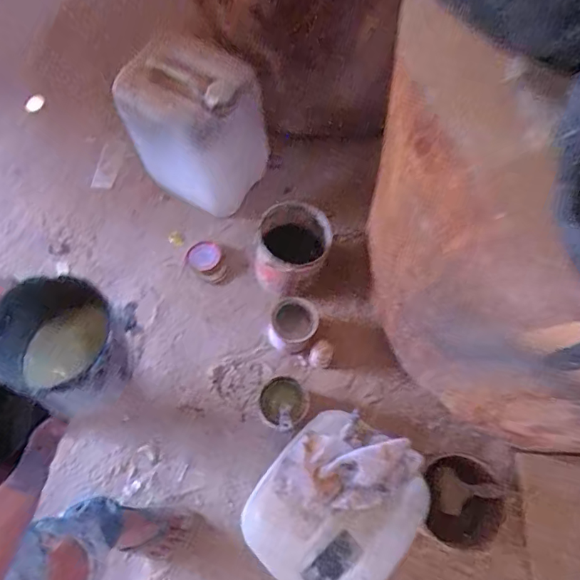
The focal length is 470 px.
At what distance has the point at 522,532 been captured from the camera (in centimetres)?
103.4

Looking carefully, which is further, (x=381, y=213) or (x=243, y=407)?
(x=243, y=407)

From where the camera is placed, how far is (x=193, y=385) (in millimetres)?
1173

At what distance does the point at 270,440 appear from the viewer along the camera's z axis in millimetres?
1126

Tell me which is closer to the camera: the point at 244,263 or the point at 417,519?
the point at 417,519

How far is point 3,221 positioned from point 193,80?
698mm

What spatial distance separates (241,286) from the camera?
47.98 inches

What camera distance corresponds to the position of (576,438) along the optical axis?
79.6 cm

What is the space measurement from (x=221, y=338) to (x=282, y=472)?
0.517m

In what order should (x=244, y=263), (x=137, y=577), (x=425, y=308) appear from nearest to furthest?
(x=425, y=308)
(x=137, y=577)
(x=244, y=263)

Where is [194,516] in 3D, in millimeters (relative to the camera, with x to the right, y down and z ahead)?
(-216, 511, 1065)

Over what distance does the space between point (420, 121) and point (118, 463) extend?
3.188ft

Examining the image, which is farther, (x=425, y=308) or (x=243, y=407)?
(x=243, y=407)

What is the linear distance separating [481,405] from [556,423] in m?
0.195

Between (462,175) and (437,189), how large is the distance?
0.086 meters

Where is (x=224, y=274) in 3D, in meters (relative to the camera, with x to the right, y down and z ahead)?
(-0.171, -0.040, 1.242)

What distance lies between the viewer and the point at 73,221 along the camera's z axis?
4.215 ft

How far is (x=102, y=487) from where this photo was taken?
1070 millimetres

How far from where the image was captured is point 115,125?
1414 mm

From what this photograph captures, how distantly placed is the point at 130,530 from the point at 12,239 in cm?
83.1

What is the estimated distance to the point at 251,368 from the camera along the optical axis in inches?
46.85

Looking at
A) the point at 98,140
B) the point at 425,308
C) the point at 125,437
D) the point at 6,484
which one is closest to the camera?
the point at 6,484

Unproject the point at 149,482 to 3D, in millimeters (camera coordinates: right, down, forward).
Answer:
(-324, 442, 1089)
